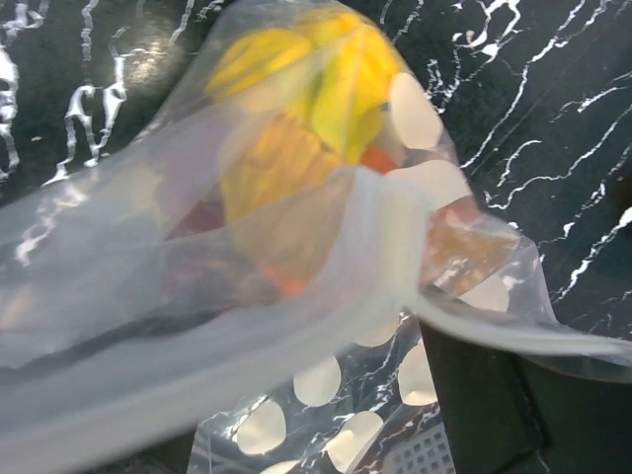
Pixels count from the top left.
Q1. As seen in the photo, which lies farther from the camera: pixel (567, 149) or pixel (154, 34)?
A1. pixel (567, 149)

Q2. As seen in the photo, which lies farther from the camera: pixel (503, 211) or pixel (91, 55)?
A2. pixel (503, 211)

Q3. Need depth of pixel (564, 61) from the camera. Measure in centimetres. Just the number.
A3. 25

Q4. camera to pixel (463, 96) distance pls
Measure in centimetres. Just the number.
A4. 25

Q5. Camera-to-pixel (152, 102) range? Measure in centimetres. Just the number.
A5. 23

